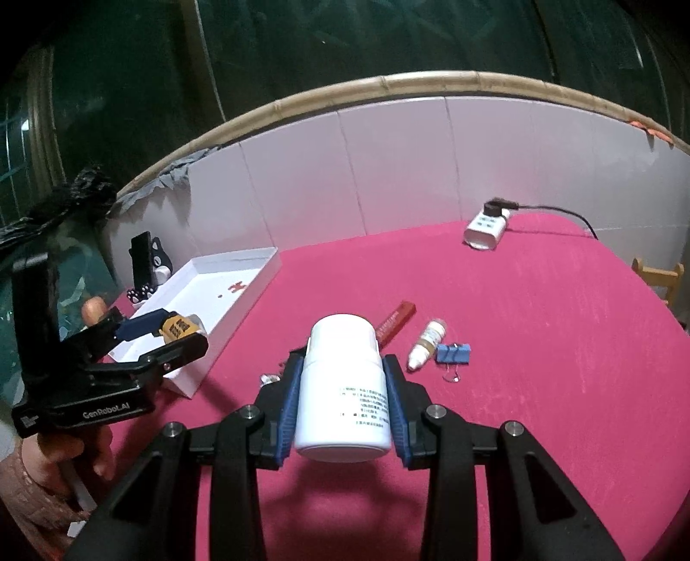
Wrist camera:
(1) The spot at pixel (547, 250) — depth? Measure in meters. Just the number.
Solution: 0.322
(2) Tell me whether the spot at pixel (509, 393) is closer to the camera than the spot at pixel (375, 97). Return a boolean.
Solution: True
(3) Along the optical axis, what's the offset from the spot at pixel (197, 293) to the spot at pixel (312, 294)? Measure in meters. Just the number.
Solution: -0.094
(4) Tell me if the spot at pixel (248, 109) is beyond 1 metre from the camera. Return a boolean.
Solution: False
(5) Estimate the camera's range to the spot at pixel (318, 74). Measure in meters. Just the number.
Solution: 0.487
